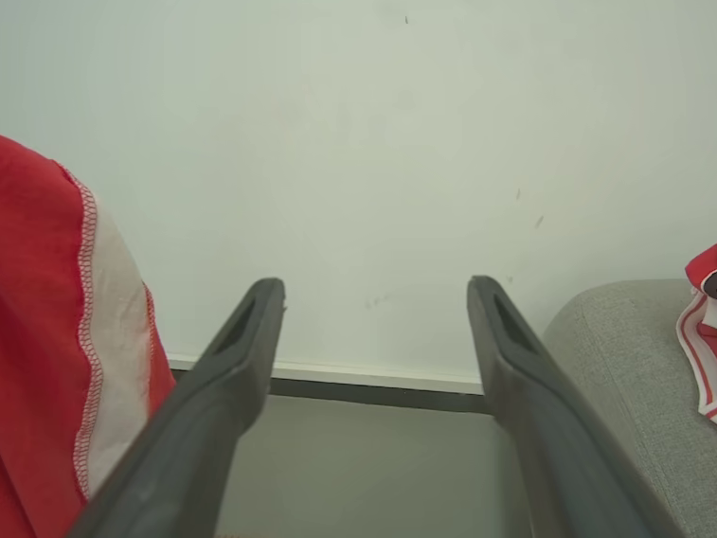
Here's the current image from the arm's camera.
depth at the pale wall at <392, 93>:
0.569 meters
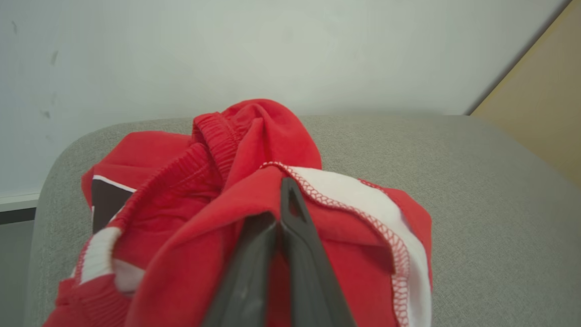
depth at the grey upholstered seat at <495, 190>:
0.340 meters
